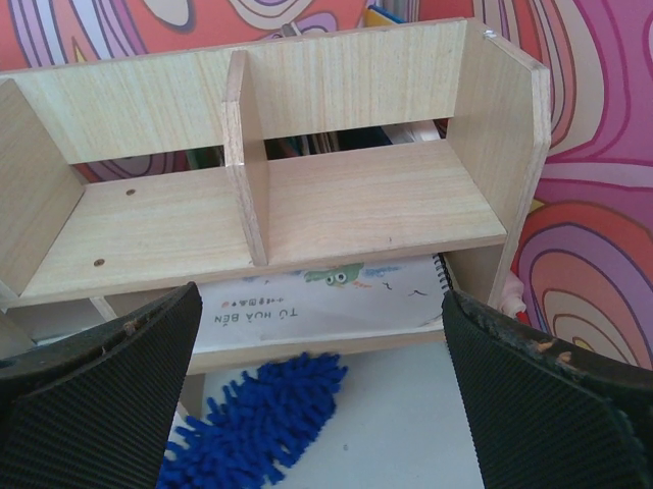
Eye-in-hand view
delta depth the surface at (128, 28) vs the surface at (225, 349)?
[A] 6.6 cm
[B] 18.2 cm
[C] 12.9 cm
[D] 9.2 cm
B
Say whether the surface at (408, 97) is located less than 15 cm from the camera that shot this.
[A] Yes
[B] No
B
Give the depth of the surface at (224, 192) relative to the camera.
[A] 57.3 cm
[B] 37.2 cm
B
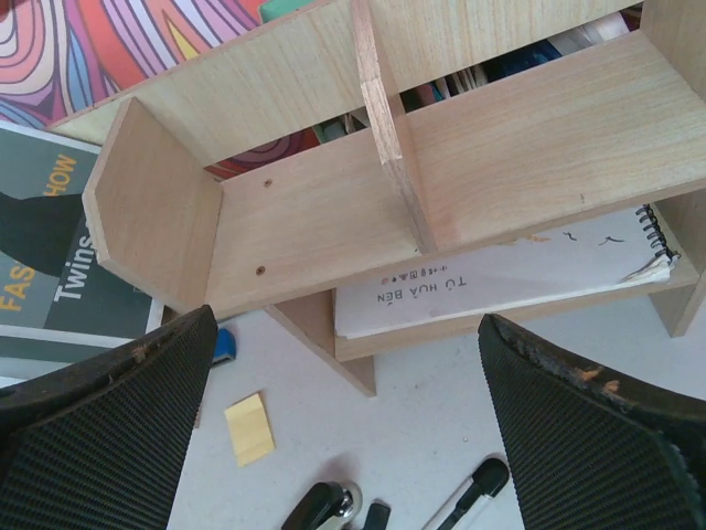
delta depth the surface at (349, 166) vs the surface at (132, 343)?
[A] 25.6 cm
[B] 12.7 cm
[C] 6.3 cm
A
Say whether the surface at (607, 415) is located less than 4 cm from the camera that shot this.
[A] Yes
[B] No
B
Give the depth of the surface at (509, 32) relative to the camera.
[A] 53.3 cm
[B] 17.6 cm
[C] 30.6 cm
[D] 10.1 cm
C
